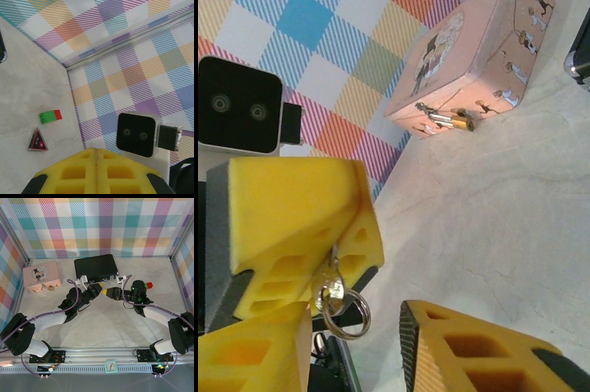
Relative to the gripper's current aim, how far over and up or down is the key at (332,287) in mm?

7 millimeters to the left; 6 millimeters up

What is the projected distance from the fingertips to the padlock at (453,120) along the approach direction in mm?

around 411 millimeters

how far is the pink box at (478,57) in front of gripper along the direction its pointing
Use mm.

around 357 millimeters

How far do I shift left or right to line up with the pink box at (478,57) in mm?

152 millimeters to the right

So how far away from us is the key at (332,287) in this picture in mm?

around 95 millimeters

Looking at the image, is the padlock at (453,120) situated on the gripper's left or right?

right

